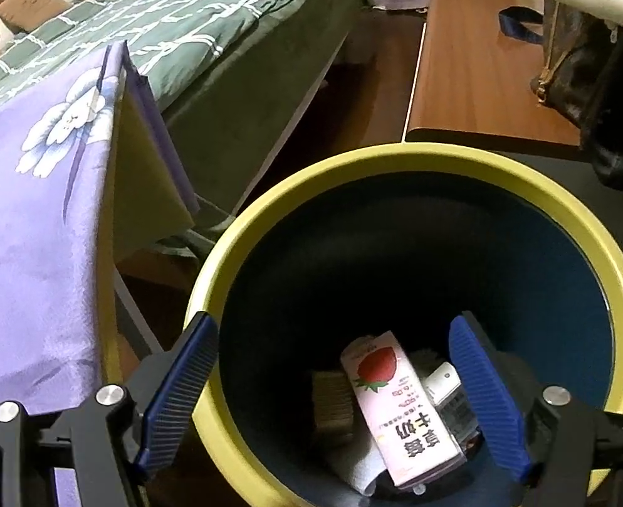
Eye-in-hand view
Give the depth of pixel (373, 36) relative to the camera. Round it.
Looks like 84 inches.
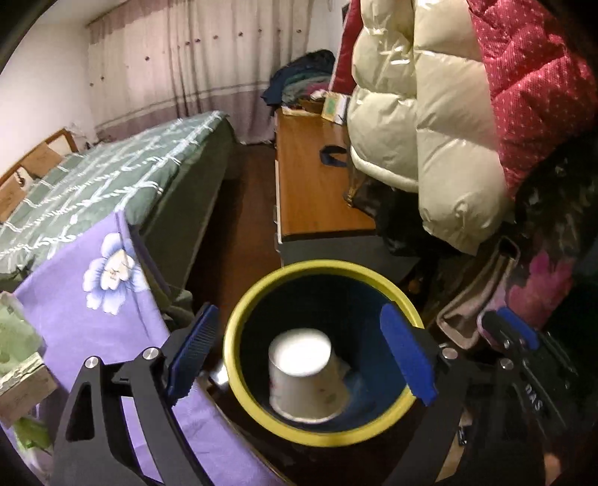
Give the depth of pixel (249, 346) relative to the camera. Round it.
Looks like 11 inches.
